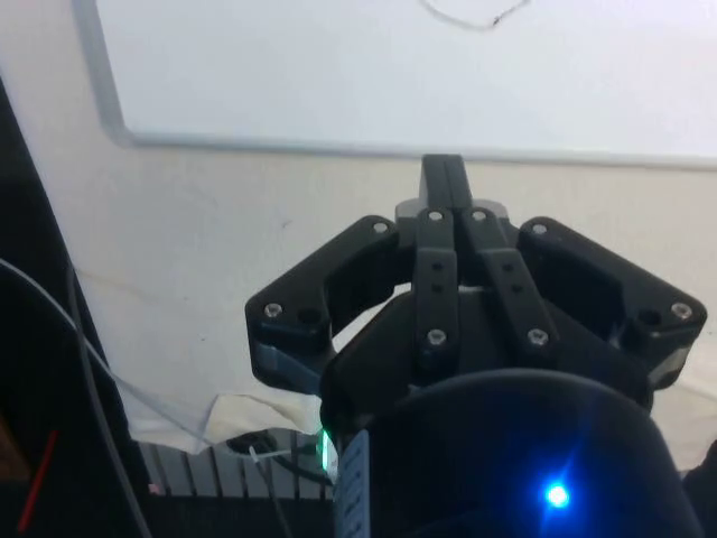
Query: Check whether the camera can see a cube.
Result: No.
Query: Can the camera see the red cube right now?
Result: No.
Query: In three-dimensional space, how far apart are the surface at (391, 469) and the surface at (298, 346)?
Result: Just about 2.0 inches.
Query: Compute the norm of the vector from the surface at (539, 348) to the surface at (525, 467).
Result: Around 1.3 inches, point to point.
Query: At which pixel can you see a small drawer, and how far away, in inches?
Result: I can't find the small drawer in this picture.
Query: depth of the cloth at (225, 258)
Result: I'd estimate 27.6 inches.
